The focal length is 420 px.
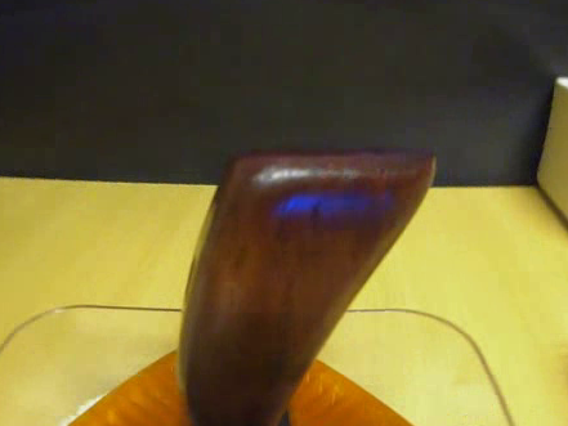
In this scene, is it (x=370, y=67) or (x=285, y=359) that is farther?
(x=370, y=67)

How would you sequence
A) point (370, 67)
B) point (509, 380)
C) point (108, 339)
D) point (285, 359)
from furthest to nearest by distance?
point (370, 67), point (108, 339), point (509, 380), point (285, 359)

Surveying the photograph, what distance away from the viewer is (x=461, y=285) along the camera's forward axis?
0.34 meters

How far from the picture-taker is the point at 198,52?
1.207 feet

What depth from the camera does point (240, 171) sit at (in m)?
0.06

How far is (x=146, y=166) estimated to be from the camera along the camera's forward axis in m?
0.50

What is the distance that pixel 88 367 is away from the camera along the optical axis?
0.860 feet

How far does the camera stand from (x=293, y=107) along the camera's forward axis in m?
0.42

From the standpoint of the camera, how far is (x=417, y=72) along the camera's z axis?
38.7cm

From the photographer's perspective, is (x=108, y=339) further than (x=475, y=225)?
No

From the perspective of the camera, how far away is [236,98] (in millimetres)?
415

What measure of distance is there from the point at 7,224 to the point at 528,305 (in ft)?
1.91

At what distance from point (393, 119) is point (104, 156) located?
356 millimetres

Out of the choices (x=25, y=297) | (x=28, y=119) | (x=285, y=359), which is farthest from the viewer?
(x=28, y=119)

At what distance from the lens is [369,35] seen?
1.162ft

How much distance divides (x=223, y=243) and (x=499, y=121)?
18.49 inches

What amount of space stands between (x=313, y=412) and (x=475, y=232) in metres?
0.38

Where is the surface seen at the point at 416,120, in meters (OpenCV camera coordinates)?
(0.150, -0.112, 0.433)

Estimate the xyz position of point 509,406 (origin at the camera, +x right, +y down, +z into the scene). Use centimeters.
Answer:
(16.0, 15.3, 22.6)

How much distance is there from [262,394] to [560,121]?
50.0 centimetres

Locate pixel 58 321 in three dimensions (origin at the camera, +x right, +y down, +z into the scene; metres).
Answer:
(-0.187, 0.110, 0.304)

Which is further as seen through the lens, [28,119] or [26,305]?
[28,119]

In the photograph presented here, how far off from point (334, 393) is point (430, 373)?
193 mm
